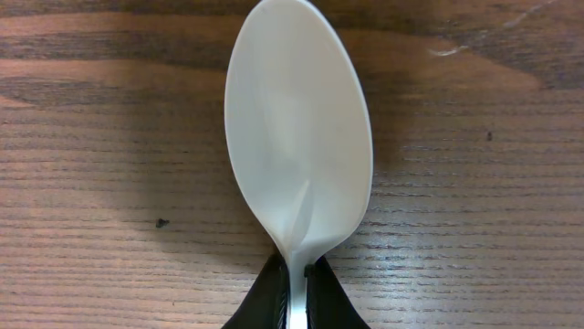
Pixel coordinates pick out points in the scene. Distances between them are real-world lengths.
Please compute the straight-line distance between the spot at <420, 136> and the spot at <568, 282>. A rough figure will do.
They're about 71mm apart.
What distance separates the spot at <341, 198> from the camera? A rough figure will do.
It's roughly 84mm from the lens.
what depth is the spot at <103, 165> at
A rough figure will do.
Somewhere near 88mm.
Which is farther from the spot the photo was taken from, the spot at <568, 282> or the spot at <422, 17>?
The spot at <568, 282> is further away.
